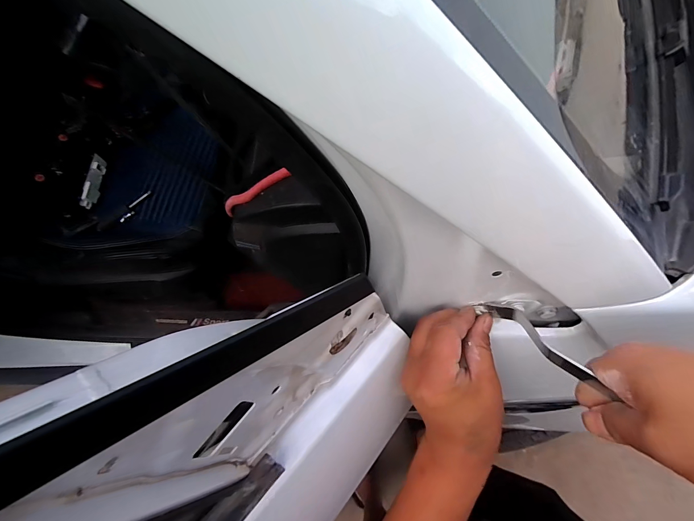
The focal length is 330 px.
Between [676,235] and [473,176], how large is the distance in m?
0.28

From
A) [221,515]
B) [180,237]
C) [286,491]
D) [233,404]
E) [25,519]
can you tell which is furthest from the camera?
[180,237]

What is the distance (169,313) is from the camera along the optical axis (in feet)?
2.57

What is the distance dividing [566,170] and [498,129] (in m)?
0.06

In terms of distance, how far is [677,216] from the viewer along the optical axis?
31.1 cm

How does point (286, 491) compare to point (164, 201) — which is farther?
point (164, 201)

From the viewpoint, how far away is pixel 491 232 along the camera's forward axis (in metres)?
0.20

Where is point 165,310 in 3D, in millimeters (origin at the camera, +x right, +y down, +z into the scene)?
(-433, 119, 778)

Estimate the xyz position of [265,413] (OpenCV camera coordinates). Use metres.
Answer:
(-0.053, 0.100, 0.213)

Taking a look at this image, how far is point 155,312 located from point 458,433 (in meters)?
0.75

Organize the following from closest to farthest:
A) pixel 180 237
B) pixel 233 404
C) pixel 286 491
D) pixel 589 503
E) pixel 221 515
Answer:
pixel 233 404, pixel 221 515, pixel 286 491, pixel 180 237, pixel 589 503

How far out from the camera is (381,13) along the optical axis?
0.416 ft

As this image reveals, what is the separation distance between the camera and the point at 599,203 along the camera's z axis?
202 millimetres

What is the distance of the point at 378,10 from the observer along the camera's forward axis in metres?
0.13

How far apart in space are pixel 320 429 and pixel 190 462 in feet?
0.35

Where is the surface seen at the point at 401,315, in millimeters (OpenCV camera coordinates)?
(57, 58, 339)

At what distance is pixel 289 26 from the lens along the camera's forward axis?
0.12m

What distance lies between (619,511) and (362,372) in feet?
4.65

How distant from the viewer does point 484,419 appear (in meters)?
0.25

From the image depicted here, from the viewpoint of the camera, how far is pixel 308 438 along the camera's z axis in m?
0.25

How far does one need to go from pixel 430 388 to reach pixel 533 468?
1.26 m

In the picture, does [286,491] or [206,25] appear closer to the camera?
[206,25]

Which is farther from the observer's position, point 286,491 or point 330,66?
point 286,491
